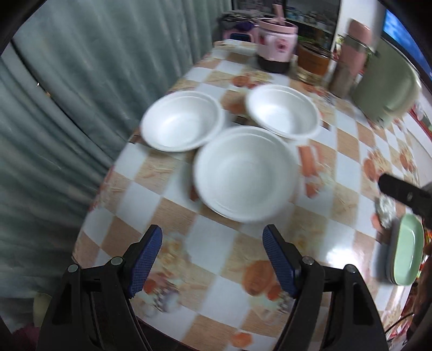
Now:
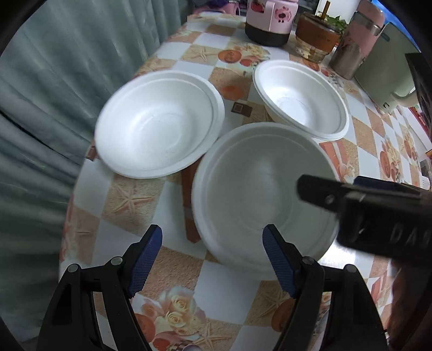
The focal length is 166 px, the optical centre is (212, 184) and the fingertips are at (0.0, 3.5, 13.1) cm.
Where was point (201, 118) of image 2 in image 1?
[210, 124]
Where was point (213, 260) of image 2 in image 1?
[205, 215]
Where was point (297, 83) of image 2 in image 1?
[286, 102]
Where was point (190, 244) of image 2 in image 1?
[190, 202]
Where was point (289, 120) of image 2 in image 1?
[268, 127]
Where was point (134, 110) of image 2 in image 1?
[167, 114]
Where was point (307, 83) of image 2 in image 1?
[294, 102]
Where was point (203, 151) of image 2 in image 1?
[206, 140]
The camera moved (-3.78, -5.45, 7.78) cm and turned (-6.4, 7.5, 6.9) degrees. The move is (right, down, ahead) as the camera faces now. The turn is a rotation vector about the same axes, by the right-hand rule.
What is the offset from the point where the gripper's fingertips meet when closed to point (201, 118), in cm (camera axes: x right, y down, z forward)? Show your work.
Same point in image 1: (210, 124)
Lens distortion: small
Corrected for the turn = (210, 124) rotated by (6.4, -7.5, -6.9) degrees = (179, 103)
Disparity in x = 179 - 201 = -22 px
Pixels from centre = 179 - 212 = -33 px
Depth = (focal length * move right - pixels from centre * move ahead) / disparity = (166 * (-3.78) - (-33) * 7.78) / (-22) = (-627.48 - (-256.74)) / (-22) = -370.74 / (-22) = 16.9 cm
Right of the camera ≈ -1.1 cm
Down from the camera ≈ -7.0 cm
From the fingertips = (right, down, depth) - fingertips = (-1.1, -7.0, 16.9) - (0.0, 3.5, 13.1) = (-1.1, -10.5, 3.8) cm
Between the fingers? no
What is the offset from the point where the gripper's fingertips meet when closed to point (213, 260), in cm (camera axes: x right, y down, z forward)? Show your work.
Same point in image 1: (205, 215)
Lens distortion: too large to triangulate
Depth by eye ≈ 15.1 cm
Right of the camera ≈ 0.2 cm
Down from the camera ≈ 7.5 cm
From the fingertips = (right, down, depth) - fingertips = (0.2, 7.5, 15.1) - (0.0, 3.5, 13.1) = (0.2, 4.0, 2.0) cm
Between the fingers? no
